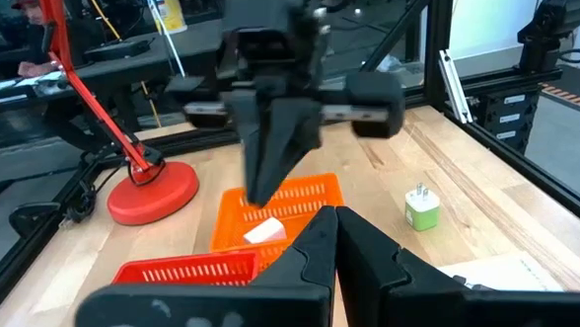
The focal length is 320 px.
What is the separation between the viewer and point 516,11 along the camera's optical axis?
2640 millimetres

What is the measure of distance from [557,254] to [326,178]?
0.869ft

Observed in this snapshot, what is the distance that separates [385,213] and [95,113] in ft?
1.579

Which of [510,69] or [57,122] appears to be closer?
[510,69]

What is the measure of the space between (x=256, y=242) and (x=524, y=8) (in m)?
3.335

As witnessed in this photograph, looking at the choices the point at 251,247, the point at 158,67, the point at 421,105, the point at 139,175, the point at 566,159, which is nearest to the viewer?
the point at 251,247

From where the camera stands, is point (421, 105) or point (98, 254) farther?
point (421, 105)

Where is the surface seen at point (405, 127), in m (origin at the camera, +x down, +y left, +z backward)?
(-0.069, -0.224, -0.611)

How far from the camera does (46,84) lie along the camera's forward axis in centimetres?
172.5

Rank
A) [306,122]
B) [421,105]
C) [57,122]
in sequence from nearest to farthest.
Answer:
1. [306,122]
2. [421,105]
3. [57,122]

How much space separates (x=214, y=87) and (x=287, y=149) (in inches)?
3.53

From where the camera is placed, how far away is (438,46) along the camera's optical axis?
61.2 cm

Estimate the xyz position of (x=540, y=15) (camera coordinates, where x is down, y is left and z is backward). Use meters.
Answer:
(-0.289, -0.489, -0.608)

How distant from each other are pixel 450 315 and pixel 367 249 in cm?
3.6

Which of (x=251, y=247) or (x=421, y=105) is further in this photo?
(x=421, y=105)

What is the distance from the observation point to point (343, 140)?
610 millimetres

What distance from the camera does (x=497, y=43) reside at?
277.1cm

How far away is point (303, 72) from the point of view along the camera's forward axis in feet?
0.807

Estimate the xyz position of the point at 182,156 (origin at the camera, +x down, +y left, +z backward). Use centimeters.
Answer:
(-1.4, 22.1, -66.7)

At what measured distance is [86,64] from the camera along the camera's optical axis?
0.945 m

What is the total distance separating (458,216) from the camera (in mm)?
394

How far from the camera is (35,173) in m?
2.567

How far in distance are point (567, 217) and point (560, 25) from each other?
0.440m
